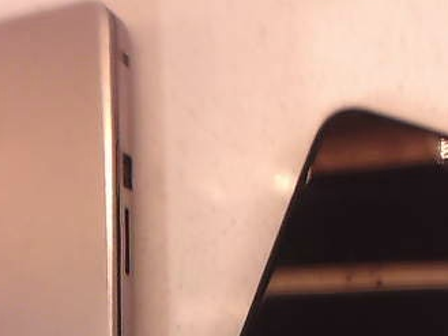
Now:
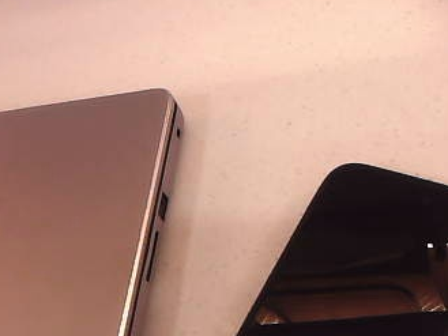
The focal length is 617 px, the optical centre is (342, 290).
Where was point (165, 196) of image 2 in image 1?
[127, 157]
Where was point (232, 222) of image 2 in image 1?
[211, 182]
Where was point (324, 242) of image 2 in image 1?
[324, 223]
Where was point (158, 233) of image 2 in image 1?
[128, 210]
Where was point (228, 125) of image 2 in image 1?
[186, 37]
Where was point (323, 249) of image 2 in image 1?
[323, 233]
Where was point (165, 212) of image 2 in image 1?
[131, 178]
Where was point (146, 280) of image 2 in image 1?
[126, 273]
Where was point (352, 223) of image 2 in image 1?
[355, 197]
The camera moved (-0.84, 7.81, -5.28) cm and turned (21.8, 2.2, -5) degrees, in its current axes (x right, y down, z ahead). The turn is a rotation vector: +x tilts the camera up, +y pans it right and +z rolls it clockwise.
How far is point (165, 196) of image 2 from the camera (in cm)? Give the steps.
In image 1: (127, 157)
Lens distortion: small
Corrected for the turn = (127, 157) rotated by (-21.8, -2.2, 5) degrees = (105, 375)
Disparity in y = 375 - 196 = 179 px
Pixels from centre = 375 - 290 = 85 px
Depth = (focal length · move down - pixels from centre · move ahead) / disparity = (617 · 7.81 - 85 · (-5.28)) / 179 = (4818.77 - (-448.8)) / 179 = 5267.57 / 179 = 29.4 cm
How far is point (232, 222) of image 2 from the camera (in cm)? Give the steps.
In image 1: (211, 182)
Lens distortion: small
Corrected for the turn = (211, 182) rotated by (-21.8, -2.2, 5) degrees = (185, 407)
Disparity in y = 407 - 222 = 185 px
Pixels from centre = 407 - 290 = 117 px
Depth = (focal length · move down - pixels from centre · move ahead) / disparity = (617 · 7.81 - 117 · (-5.28)) / 185 = (4818.77 - (-617.76)) / 185 = 5436.53 / 185 = 29.4 cm
